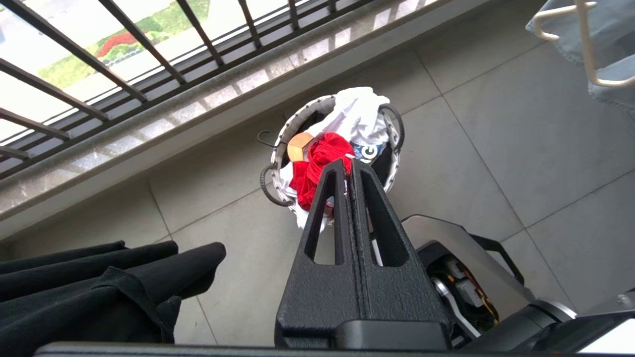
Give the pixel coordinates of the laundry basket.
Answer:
(278, 144)

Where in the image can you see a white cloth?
[359,114]

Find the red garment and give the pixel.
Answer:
(317, 163)

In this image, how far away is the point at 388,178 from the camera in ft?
3.052

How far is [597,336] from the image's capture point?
32.8 centimetres

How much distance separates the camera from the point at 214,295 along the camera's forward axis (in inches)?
49.81
